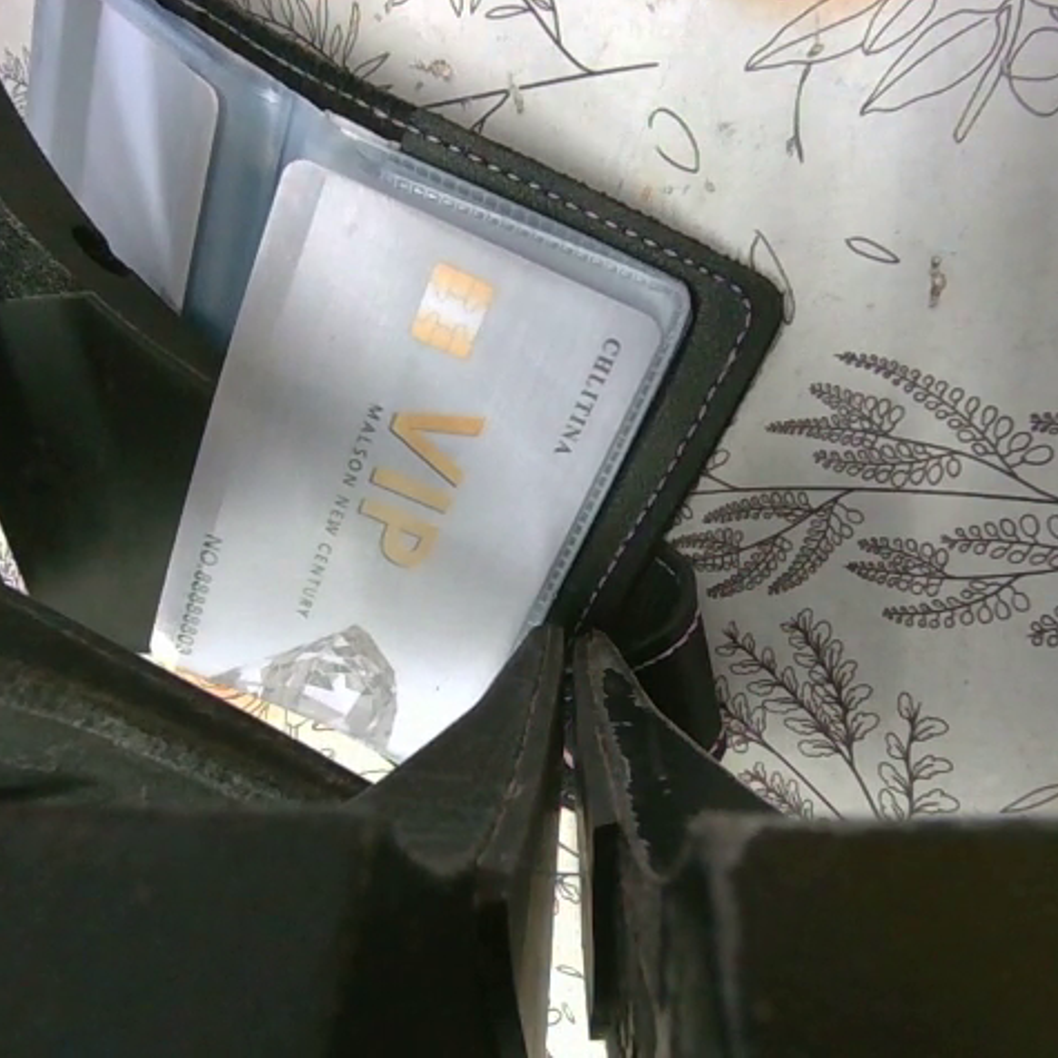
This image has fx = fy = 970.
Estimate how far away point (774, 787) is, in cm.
14.4
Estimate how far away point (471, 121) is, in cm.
15.2
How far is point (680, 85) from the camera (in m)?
0.135
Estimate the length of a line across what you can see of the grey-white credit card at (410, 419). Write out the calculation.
Actual size ≈ 8.5 cm
Edges: (289, 707), (485, 241)
Apparent size = sqrt((485 - 289)^2 + (707 - 241)^2) = 506 px
